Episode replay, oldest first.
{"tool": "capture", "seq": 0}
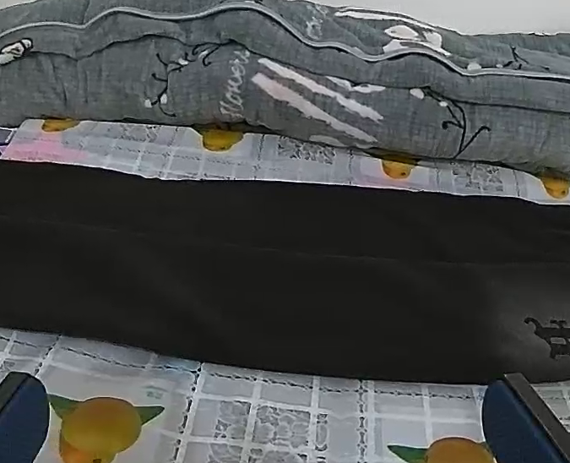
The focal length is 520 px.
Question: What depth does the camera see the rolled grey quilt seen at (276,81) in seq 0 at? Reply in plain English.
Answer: The distance between the camera and the rolled grey quilt seen at (276,81) in seq 0 comes out to 66.0 cm.

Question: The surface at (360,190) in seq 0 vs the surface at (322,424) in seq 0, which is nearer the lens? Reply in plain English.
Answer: Comparing how far the surface at (360,190) in seq 0 and the surface at (322,424) in seq 0 are from the camera, the nearer is the surface at (322,424) in seq 0.

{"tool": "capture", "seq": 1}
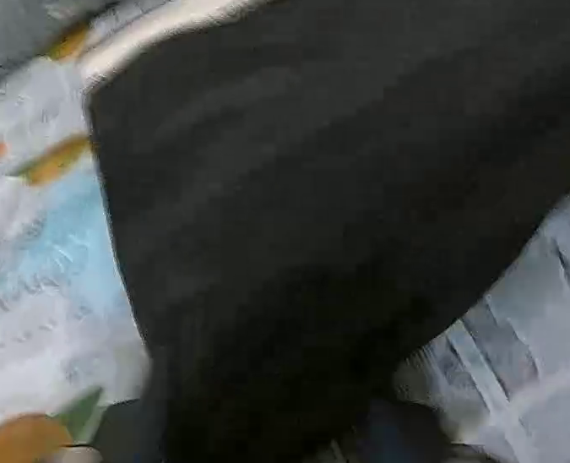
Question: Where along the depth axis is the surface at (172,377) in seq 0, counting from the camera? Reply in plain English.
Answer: The estimated depth of the surface at (172,377) in seq 0 from the camera is 34.5 cm.

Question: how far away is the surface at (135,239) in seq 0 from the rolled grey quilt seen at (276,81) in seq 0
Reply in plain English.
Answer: The distance of the rolled grey quilt seen at (276,81) in seq 0 from the surface at (135,239) in seq 0 is about 30.9 cm.

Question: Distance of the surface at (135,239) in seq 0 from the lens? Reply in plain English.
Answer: The estimated depth of the surface at (135,239) in seq 0 from the camera is 46.4 cm.

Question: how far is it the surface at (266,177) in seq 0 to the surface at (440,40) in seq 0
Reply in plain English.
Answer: Measured point to point, the surface at (266,177) in seq 0 and the surface at (440,40) in seq 0 are 34.7 cm apart.

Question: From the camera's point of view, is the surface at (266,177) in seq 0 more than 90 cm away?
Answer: No.

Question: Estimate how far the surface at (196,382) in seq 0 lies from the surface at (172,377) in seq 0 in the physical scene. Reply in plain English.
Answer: The distance from the surface at (172,377) in seq 0 to the surface at (196,382) in seq 0 is 1.7 cm.

